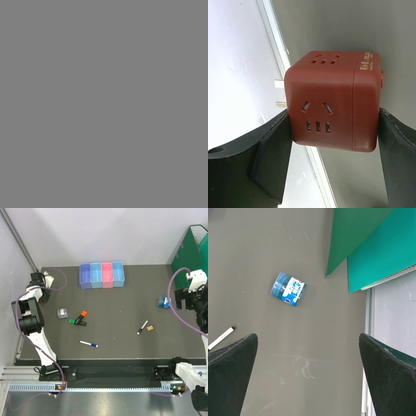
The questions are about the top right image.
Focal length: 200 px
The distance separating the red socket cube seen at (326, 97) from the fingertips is 37 millimetres.
